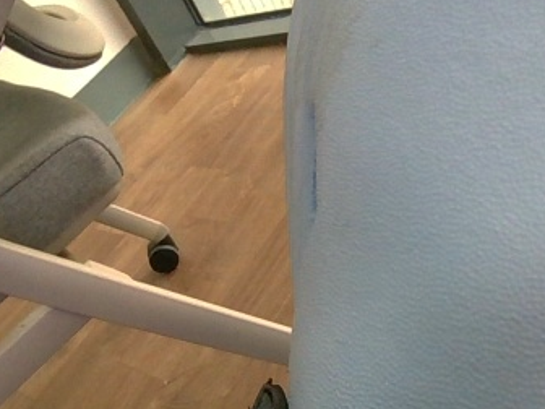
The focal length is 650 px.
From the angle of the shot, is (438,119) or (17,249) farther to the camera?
(17,249)

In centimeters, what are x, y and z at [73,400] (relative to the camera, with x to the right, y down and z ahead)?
(-30.5, 29.9, 95.4)

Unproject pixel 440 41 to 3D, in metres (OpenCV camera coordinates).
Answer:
(0.018, -0.018, 0.074)

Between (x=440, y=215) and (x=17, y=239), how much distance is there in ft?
1.318

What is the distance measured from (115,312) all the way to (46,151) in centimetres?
11.9

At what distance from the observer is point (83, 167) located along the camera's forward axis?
44.3 cm

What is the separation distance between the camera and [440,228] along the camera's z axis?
67 mm

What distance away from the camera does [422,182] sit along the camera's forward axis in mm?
69

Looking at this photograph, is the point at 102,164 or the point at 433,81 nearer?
the point at 433,81

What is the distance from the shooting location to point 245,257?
100.6cm

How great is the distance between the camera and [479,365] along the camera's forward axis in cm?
6.2

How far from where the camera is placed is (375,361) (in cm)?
6.8

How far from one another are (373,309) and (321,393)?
0.040ft

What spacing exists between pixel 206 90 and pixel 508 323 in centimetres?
156.1

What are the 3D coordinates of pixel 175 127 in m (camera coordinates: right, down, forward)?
(-0.224, -0.176, 1.509)

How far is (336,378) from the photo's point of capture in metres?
0.072

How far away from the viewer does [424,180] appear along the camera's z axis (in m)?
0.069

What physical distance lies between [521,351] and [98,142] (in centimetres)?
42.1

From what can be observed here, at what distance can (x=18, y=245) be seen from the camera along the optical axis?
40.8 cm

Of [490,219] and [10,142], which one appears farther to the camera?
[10,142]
